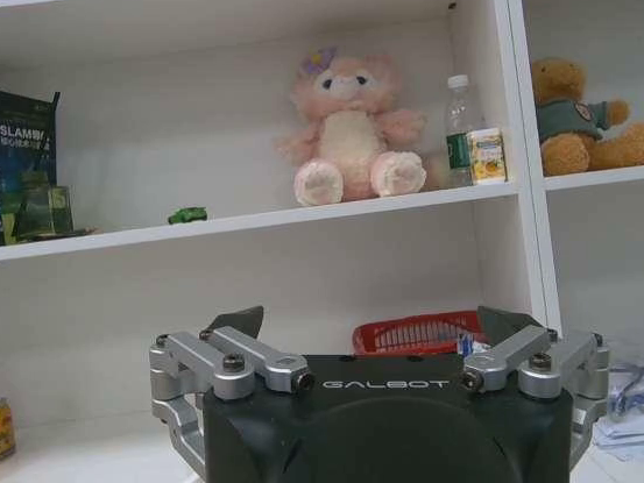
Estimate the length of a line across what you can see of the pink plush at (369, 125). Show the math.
True size ≈ 19.2 cm
Edge pixels: (307, 127), (423, 125)
Size in pixels = sqrt((423 - 307)^2 + (127 - 125)^2) = 116 px
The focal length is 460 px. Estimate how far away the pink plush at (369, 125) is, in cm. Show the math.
Depth = focal length * true size / size in pixels = 460 * 19.2 / 116 = 76.1 cm
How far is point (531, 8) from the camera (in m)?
0.859
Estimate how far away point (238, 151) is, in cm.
86.4
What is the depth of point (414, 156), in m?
0.652
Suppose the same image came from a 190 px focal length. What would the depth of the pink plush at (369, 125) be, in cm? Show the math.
Depth = focal length * true size / size in pixels = 190 * 19.2 / 116 = 31.4 cm
